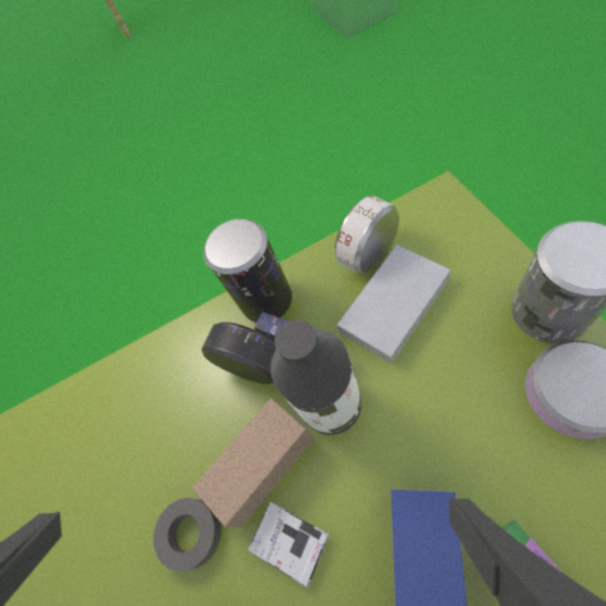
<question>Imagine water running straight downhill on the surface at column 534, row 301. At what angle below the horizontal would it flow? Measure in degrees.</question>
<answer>approx. 90 degrees</answer>
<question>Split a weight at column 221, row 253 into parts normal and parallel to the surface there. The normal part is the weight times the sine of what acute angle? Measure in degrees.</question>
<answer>approx. 90 degrees</answer>
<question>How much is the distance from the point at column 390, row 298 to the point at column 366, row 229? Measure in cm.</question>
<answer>approx. 8.0 cm</answer>
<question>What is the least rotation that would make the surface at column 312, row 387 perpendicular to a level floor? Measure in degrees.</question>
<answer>approx. 29 degrees</answer>
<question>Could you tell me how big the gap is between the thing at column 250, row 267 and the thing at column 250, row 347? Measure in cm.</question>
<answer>approx. 3.3 cm</answer>
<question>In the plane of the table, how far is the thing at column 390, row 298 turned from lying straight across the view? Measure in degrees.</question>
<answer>approx. 52 degrees</answer>
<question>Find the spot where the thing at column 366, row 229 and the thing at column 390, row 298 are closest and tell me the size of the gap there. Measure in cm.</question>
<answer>approx. 0.9 cm</answer>
